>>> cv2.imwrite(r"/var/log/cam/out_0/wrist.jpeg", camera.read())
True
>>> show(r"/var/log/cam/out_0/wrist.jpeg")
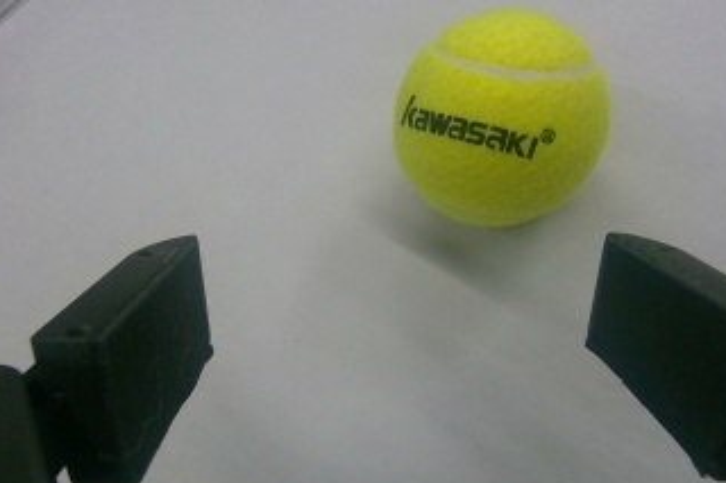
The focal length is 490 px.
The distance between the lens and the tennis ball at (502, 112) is 12.9 centimeters.
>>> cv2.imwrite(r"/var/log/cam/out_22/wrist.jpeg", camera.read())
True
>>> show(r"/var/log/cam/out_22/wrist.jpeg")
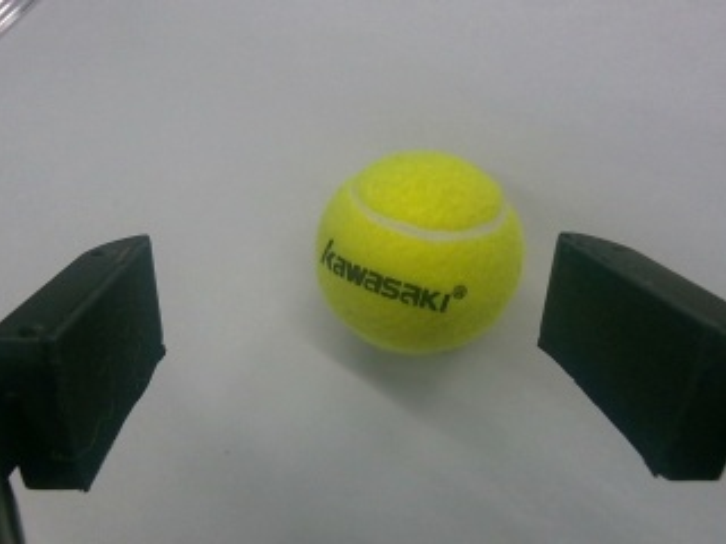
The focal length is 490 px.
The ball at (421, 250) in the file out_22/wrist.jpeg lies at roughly 13.4 centimeters from the camera.
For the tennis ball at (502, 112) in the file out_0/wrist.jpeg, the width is 6.0 centimeters.
